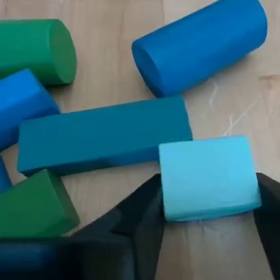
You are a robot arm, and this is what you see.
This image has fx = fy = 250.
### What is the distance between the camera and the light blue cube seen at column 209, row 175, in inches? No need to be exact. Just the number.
3

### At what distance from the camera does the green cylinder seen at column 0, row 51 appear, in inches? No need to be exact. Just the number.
5

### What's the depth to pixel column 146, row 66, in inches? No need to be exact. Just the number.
4

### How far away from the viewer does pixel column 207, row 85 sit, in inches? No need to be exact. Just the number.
5

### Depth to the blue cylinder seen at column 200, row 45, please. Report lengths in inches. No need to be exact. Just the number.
4

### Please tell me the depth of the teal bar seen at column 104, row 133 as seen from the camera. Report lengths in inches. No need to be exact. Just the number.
4

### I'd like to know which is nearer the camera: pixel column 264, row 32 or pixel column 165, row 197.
pixel column 165, row 197

